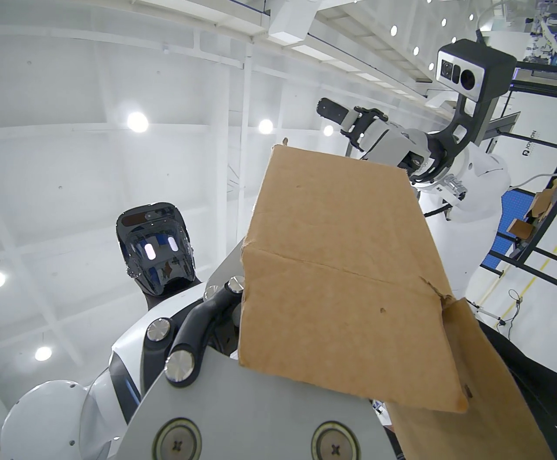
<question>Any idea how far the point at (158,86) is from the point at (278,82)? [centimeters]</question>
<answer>209.4 cm</answer>
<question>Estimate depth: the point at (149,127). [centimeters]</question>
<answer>317.3 cm</answer>
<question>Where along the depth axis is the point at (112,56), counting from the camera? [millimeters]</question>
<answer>2586 mm</answer>
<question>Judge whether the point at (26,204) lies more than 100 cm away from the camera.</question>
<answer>yes</answer>
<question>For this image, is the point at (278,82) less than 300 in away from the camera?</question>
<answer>yes</answer>
